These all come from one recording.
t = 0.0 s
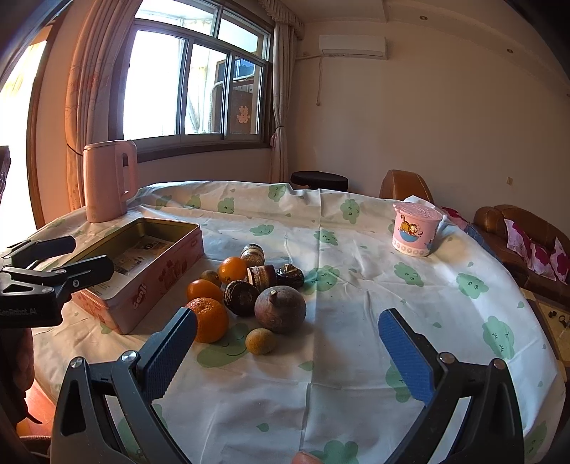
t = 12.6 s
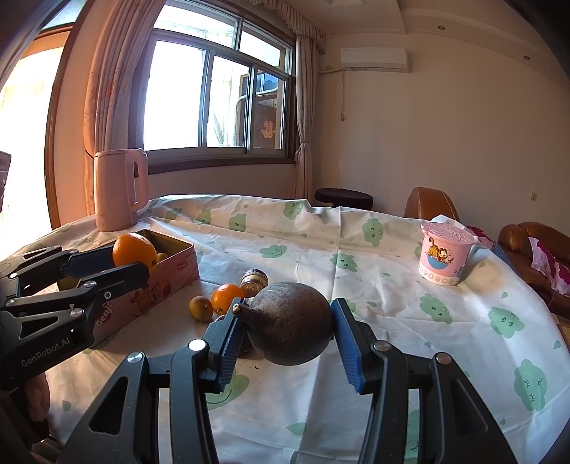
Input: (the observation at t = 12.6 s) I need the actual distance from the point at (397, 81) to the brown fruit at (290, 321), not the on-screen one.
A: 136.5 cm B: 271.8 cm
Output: B
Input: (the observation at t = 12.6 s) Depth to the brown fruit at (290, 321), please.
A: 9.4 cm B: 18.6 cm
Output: A
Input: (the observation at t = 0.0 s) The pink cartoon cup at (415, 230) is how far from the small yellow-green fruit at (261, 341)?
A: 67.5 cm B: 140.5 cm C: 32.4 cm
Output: C
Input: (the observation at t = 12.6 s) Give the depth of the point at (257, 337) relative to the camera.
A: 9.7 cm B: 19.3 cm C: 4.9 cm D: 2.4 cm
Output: A
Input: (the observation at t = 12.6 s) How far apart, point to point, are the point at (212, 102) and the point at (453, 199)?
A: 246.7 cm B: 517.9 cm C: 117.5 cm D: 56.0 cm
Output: A
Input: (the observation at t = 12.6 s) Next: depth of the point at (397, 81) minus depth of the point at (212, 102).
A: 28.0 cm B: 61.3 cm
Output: A
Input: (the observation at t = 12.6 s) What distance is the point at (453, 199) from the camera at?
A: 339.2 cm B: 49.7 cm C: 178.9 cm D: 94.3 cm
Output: C
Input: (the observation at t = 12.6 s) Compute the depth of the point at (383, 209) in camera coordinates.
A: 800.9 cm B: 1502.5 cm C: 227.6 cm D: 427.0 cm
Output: C
